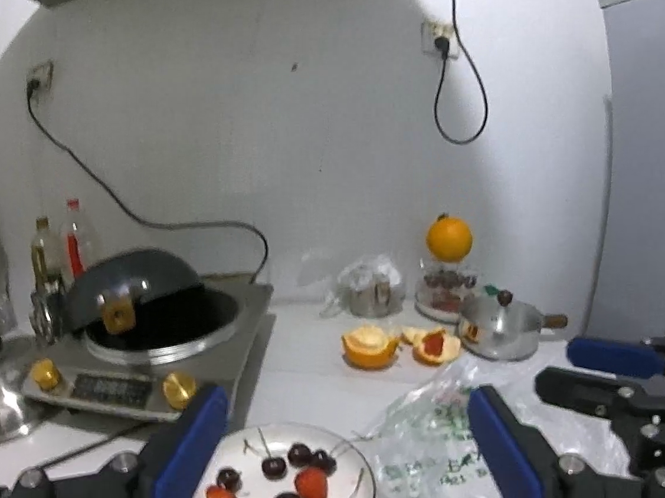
Prompt: How much distance lies between the small steel pot seen at (499, 327) and the round cherry seen at (227, 477), point to point? Measure in cm. A rough figure will do. Spell it out.
Response: forty-seven centimetres

Prompt: How broad is the whole orange? Measure in cm. A rough figure will do. Spell it out.
Response: nine centimetres

Prompt: camera to the small steel pot seen at (499, 327) distance pls
Measure in cm. A rough figure will do. Spell it out.
Response: fifty-seven centimetres

